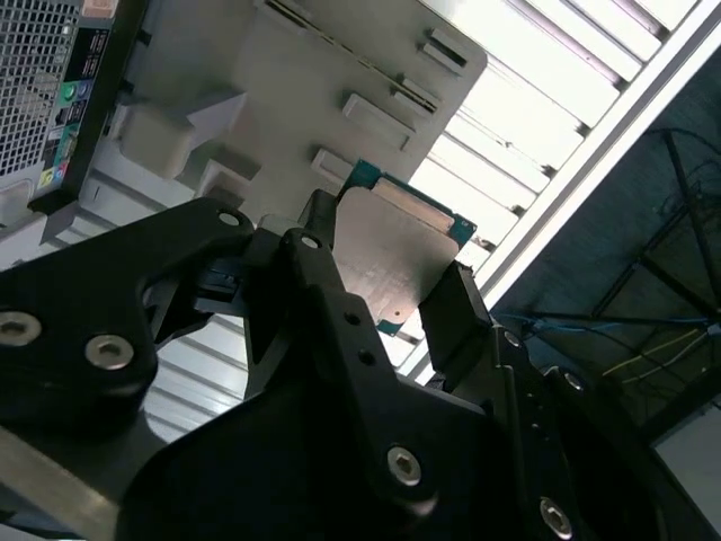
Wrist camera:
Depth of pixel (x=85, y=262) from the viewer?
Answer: Approximately 73 mm.
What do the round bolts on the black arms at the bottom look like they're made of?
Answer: Silvery metal.
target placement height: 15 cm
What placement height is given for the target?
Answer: The target placement height is 15 cm.
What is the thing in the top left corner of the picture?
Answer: It is part of a computer case with a mesh grille and coloured ports.
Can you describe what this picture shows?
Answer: A black robotic gripper holds a computer processor above a pale panel and a white slatted surface, with part of a computer case at the upper left.
